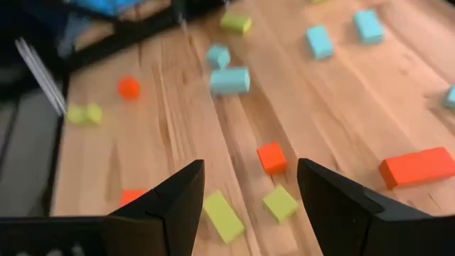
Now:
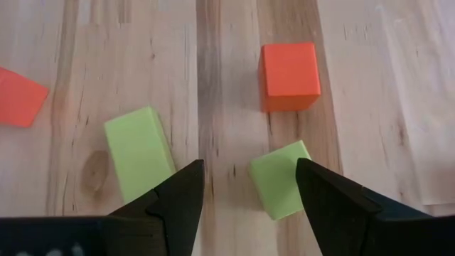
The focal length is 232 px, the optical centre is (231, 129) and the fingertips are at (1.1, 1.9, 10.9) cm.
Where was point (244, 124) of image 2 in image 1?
[261, 184]
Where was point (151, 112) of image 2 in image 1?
[221, 193]
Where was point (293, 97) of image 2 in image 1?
[275, 166]
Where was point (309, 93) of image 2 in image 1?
[281, 162]
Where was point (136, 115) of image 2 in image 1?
[214, 196]
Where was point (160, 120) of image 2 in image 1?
[224, 196]
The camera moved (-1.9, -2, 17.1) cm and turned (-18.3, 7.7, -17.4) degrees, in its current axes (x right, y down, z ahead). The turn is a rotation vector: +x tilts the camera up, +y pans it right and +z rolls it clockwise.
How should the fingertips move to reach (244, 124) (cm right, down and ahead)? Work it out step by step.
Match in image 1: (261, 184)
Lens distortion: small
Corrected for the turn = (261, 184) rotated by (18.3, -7.7, 17.4) degrees = (223, 111)
Disparity in x = 223 - 244 = -21 px
Pixels from centre = 223 - 231 = -8 px
Depth = (focal length * move right - pixels from centre * move ahead) / disparity = (232 * (-1.9) - (-8) * 17.1) / (-21) = (-440.8 - (-136.8)) / (-21) = -304 / (-21) = 14.5 cm
Right of the camera = (x - centre x) * depth / focal length = (244 - 231) * 14.5 / 232 = 0.8 cm
Down from the camera = (y - centre y) * depth / focal length = (124 - 129) * 14.5 / 232 = -0.3 cm
Offset = (right, down, depth) - fingertips = (0.8, -0.3, 14.5) - (1.1, 1.9, 10.9) = (-0.3, -2.2, 3.6) cm
If I closed now, would that point be between the fingertips? no
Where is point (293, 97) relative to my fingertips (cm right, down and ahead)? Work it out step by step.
Match in image 1: (275, 166)
Lens distortion: small
Corrected for the turn = (275, 166) rotated by (18.3, -7.7, 17.4) degrees = (242, 99)
Disparity in x = 242 - 293 = -51 px
Pixels from centre = 242 - 231 = 11 px
Depth = (focal length * move right - pixels from centre * move ahead) / disparity = (232 * (-1.9) - 11 * 17.1) / (-51) = (-440.8 - 188.1) / (-51) = -628.9 / (-51) = 12.3 cm
Right of the camera = (x - centre x) * depth / focal length = (293 - 231) * 12.3 / 232 = 3.3 cm
Down from the camera = (y - centre y) * depth / focal length = (97 - 129) * 12.3 / 232 = -1.7 cm
Offset = (right, down, depth) - fingertips = (3.3, -1.7, 12.3) - (1.1, 1.9, 10.9) = (2.2, -3.6, 1.4) cm
If I closed now, would that point be between the fingertips? no
